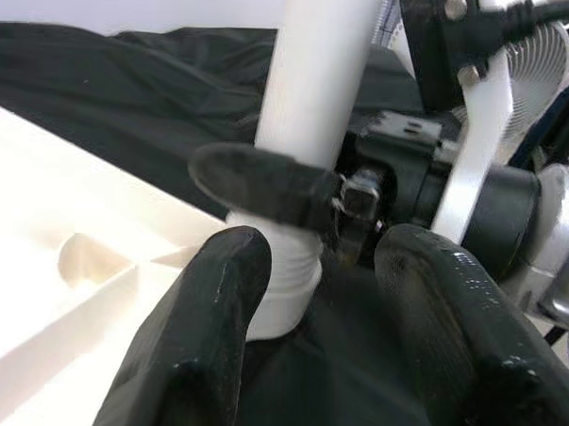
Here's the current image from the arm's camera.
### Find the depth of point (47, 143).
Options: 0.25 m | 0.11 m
0.25 m

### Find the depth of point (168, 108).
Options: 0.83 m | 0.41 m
0.41 m

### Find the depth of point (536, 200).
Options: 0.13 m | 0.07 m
0.13 m

